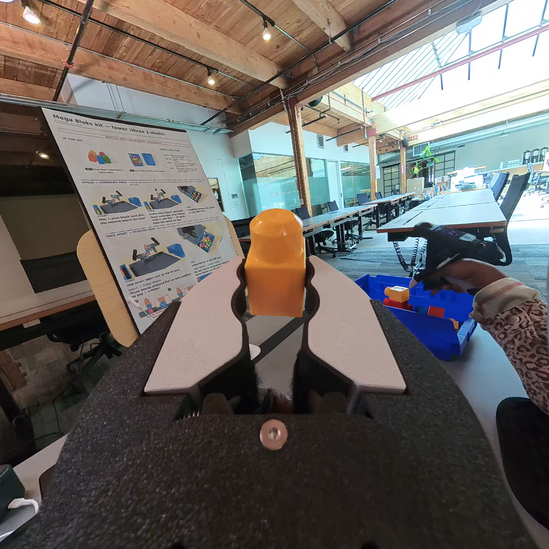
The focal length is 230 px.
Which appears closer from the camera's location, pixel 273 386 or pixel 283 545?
pixel 283 545

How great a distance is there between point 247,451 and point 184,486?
0.013 metres

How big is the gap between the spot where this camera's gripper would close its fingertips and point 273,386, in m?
0.419

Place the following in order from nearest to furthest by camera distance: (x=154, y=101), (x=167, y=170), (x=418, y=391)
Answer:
(x=418, y=391)
(x=167, y=170)
(x=154, y=101)

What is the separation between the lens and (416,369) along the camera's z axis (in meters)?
0.067

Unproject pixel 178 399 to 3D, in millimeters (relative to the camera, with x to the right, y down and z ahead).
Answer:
(-25, 33, 61)

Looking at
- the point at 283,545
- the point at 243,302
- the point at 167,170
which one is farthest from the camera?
the point at 167,170

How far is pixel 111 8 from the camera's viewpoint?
2.260 meters

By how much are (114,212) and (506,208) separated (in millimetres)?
2461

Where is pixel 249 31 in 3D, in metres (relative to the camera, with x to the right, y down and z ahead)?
(-0.345, -3.389, 3.210)

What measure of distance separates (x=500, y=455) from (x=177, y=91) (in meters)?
5.451

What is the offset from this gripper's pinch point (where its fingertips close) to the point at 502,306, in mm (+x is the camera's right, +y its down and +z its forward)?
(371, 61, 230)

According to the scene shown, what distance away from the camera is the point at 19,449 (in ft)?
4.248

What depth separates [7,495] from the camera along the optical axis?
1.073ft

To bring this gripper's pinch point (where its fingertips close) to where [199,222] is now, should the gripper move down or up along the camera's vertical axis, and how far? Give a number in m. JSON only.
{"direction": "up", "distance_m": 0.116}

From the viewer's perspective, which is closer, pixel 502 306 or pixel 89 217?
pixel 502 306

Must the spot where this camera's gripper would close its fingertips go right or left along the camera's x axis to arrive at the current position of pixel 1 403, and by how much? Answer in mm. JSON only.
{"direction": "left", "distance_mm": 1546}

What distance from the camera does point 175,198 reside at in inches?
20.79

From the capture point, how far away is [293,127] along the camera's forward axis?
4593 mm

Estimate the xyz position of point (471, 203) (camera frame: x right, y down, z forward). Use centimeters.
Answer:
(201.4, -72.7, 235.6)

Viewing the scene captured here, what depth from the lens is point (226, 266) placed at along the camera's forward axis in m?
0.116

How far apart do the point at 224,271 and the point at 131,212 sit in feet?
1.467

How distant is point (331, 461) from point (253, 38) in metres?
4.824

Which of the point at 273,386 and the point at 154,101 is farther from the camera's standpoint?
the point at 154,101

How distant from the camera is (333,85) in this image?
3939mm

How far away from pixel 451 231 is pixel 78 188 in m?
0.721

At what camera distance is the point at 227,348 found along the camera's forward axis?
74 mm
